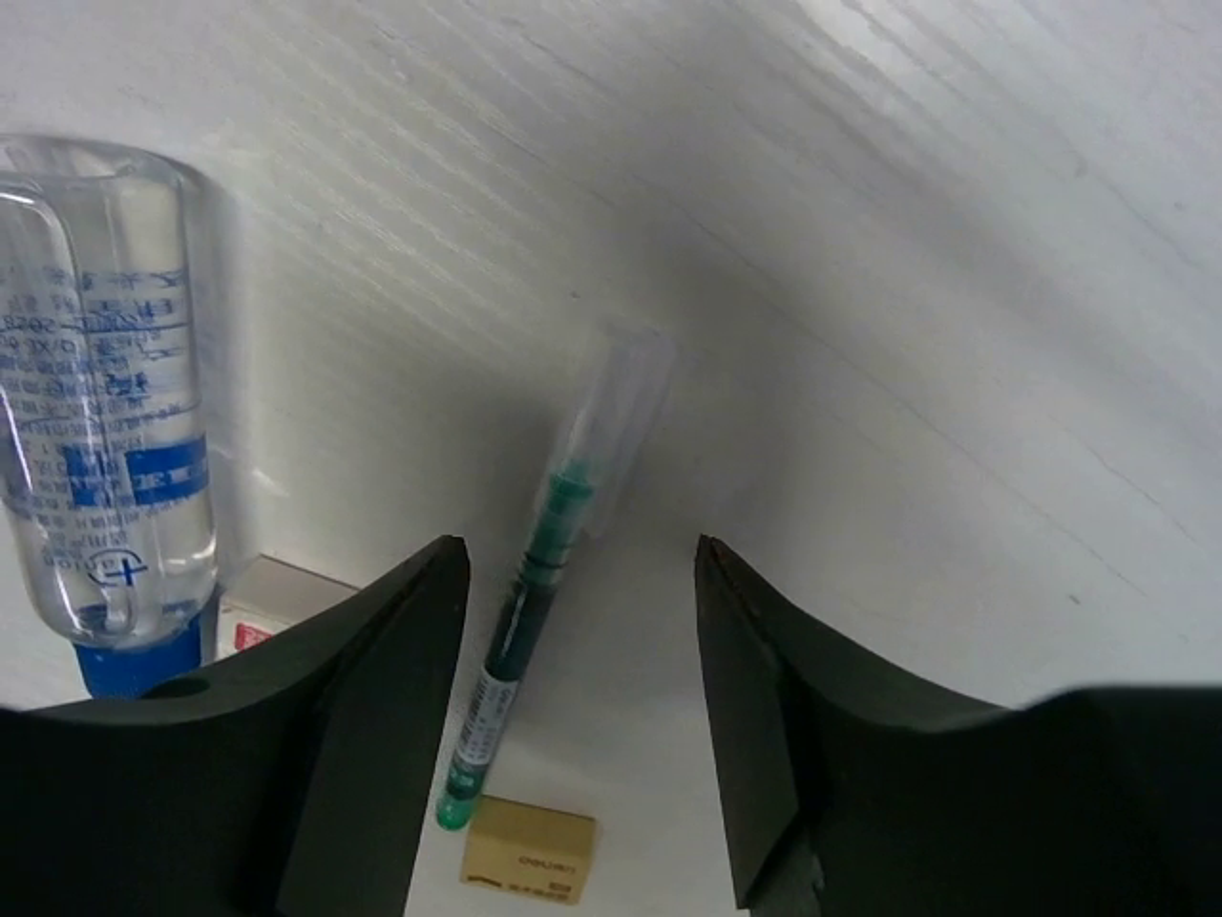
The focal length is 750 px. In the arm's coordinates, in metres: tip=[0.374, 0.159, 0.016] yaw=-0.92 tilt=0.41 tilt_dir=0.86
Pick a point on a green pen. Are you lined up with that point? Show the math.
Green pen: at (541, 597)
Spot straight below the gripper: (580, 551)
Gap right in the picture ≈ -0.008 m
Gap up in the picture ≈ -0.010 m
Picture right, in the arm's axes = (cos(yaw), sin(yaw)) = (cos(-0.92), sin(-0.92)) = (0.606, -0.796)
Picture up, in the arm's axes = (-sin(yaw), cos(yaw)) = (0.796, 0.606)
Move = gap right · picture right + gap up · picture up = -0.008 · (0.606, -0.796) + (-0.010) · (0.796, 0.606) = (-0.013, 0.000) m
Goal = tip + move = (0.374, 0.159) + (-0.013, 0.000) = (0.361, 0.159) m
Length of the move = √((-0.013)² + 0.000²) = 0.013 m
Lined up (within 0.02 m)? 0.013 < 0.02, so yes
